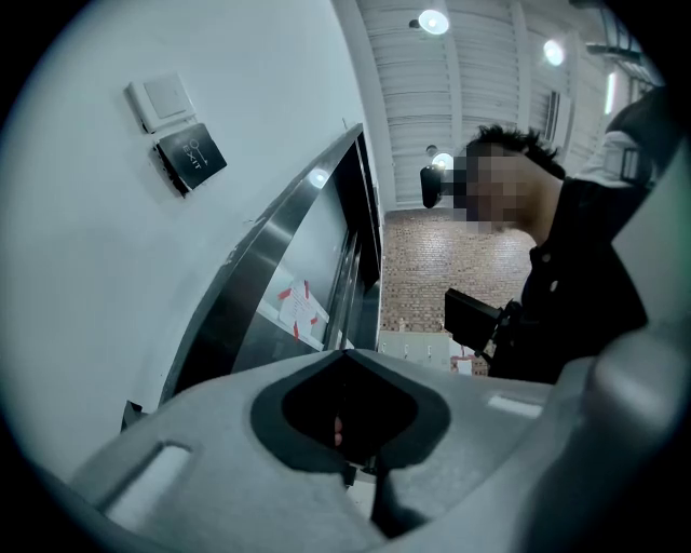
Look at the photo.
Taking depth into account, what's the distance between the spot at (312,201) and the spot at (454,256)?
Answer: Roughly 348.2 centimetres
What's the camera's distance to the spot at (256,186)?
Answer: Roughly 30.0 centimetres
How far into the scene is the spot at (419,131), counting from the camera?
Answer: Roughly 311.9 centimetres
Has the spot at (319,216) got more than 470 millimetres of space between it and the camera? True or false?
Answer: True
